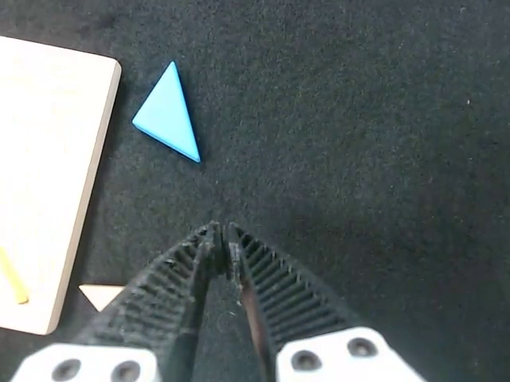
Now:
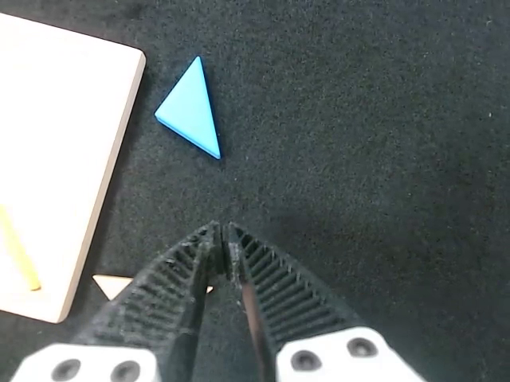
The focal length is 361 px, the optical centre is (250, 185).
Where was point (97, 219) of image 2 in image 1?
[81, 229]
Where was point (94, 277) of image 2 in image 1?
[80, 287]
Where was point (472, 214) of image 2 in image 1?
[455, 202]
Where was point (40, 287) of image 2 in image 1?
[27, 300]
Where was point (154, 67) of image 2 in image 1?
[130, 75]
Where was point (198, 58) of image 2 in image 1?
[172, 63]
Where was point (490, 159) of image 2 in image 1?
[471, 146]
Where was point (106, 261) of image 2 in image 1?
[92, 270]
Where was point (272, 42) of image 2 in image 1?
[246, 43]
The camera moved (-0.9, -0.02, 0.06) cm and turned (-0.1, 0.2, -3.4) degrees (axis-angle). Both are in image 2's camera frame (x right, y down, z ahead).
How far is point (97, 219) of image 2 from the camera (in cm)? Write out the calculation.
In image 1: (81, 229)
Lens distortion: small
Without the rotation = (81, 229) rotated by (0.1, -0.2, 3.4) degrees = (77, 218)
Parallax in x = 77 - 97 = -20 px
Pixels from centre = 77 - 250 = -173 px
Depth = (focal length · move right - pixels from centre · move ahead) / parallax = (361 · (-0.9) - (-173) · 0.06) / (-20) = (-324.9 - (-10.38)) / (-20) = -314.52 / (-20) = 15.7 cm
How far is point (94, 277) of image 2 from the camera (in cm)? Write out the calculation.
In image 1: (80, 287)
Lens distortion: small
Without the rotation = (80, 287) rotated by (0.1, -0.2, 3.4) degrees = (73, 276)
Parallax in x = 73 - 94 = -21 px
Pixels from centre = 73 - 250 = -177 px
Depth = (focal length · move right - pixels from centre · move ahead) / parallax = (361 · (-0.9) - (-177) · 0.06) / (-21) = (-324.9 - (-10.62)) / (-21) = -314.28 / (-21) = 15.0 cm
